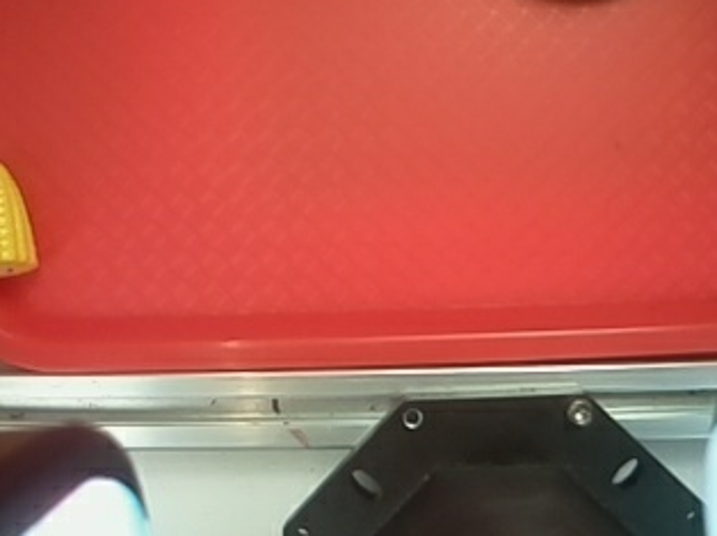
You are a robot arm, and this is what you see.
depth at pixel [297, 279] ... 32.3 centimetres
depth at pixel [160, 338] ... 32.0 centimetres
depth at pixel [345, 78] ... 32.0 centimetres
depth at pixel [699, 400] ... 30.7 centimetres
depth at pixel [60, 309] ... 33.1 centimetres
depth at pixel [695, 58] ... 30.6 centimetres
